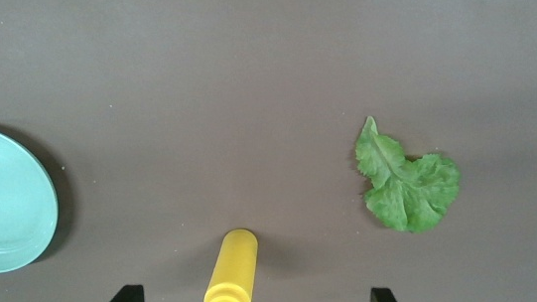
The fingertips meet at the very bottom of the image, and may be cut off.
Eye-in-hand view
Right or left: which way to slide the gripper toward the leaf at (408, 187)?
Should be right.

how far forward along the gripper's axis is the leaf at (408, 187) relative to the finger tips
Still 325 millimeters.

